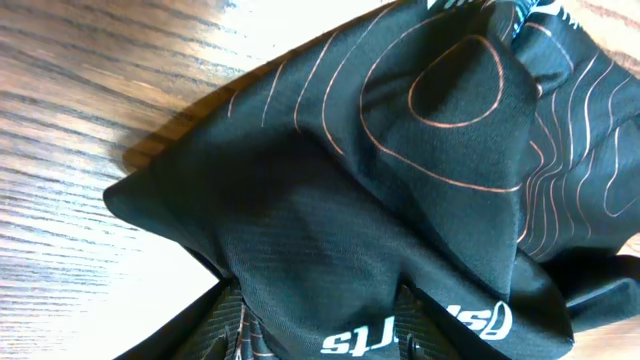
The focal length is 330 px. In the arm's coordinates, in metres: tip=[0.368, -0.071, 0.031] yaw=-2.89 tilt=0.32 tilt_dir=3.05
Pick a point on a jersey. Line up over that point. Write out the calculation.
Jersey: at (400, 180)
Spot straight below the gripper: (318, 295)
Gap right in the picture ≈ 0.028 m
Gap up in the picture ≈ 0.028 m
Picture right, in the arm's axes = (cos(yaw), sin(yaw)) = (cos(-2.89), sin(-2.89)) = (-0.969, -0.249)
Picture up, in the arm's axes = (-sin(yaw), cos(yaw)) = (0.249, -0.969)
Move = gap right × picture right + gap up × picture up = 0.028 × (-0.969, -0.249) + 0.028 × (0.249, -0.969) = (-0.020, -0.034) m
New position = tip + move = (0.368, -0.071) + (-0.020, -0.034) = (0.348, -0.105) m
Length of the move = √((-0.020)² + (-0.034)²) = 0.039 m
Lined up before moving (within 0.02 m)? 0.039 ≥ 0.02, so no
